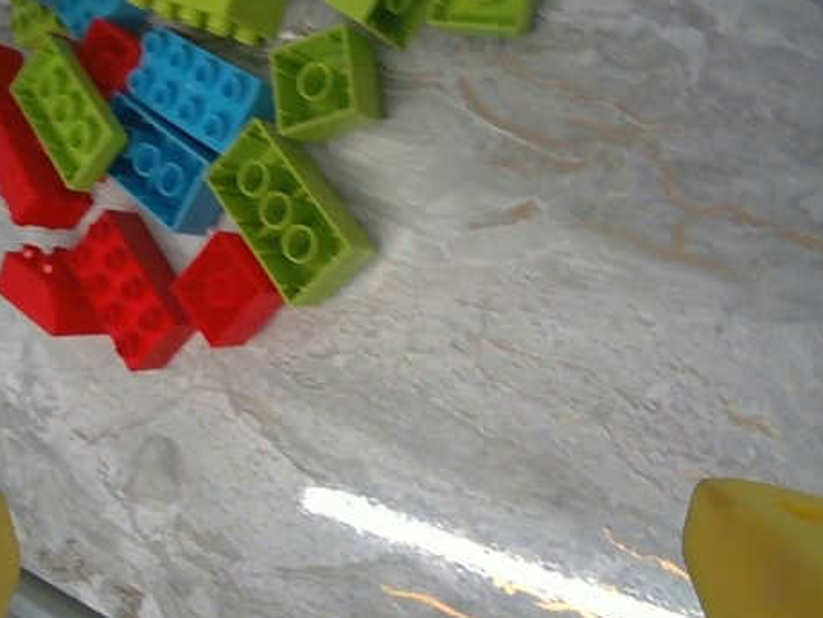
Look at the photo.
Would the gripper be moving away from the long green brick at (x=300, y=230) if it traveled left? Nope
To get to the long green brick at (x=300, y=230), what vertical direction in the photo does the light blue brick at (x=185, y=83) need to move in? Down
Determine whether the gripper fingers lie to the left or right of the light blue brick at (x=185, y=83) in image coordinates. Right
